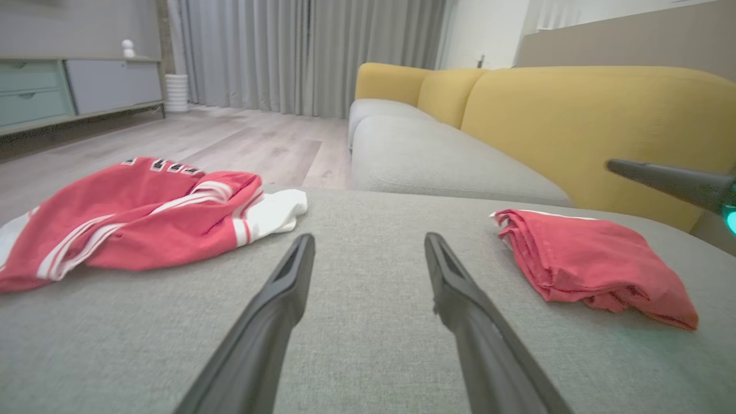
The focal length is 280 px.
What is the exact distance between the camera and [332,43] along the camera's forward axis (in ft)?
10.739

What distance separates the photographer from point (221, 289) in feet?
0.771

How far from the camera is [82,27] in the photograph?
1.918 metres

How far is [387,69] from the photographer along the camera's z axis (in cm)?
263.7

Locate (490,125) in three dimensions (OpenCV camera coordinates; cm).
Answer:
(56.9, -44.0, 130.7)

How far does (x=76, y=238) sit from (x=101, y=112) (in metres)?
2.346

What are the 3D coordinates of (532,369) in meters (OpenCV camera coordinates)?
(0.034, 0.031, 0.057)

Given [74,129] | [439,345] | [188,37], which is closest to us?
[439,345]

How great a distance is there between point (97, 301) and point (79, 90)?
2.278 m

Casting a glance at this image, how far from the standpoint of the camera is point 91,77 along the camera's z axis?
5.578 feet

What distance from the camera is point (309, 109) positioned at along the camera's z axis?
3.582m

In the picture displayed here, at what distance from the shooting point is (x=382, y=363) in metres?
0.196

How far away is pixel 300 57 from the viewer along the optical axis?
130.51 inches

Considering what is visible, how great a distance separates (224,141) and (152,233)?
2.117 meters

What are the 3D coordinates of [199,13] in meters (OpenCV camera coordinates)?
(-1.895, -2.316, 3.041)

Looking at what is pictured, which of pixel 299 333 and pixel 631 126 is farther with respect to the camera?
pixel 631 126

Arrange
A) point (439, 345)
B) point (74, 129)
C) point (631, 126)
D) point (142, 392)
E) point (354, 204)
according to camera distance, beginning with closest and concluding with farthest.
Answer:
point (142, 392) → point (439, 345) → point (354, 204) → point (631, 126) → point (74, 129)

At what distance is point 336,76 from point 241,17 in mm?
1216

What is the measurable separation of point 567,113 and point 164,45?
3413 millimetres

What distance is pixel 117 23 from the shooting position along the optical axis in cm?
222.2

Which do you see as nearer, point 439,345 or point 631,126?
point 439,345

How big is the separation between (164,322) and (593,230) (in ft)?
1.338

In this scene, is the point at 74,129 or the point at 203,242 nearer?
the point at 203,242
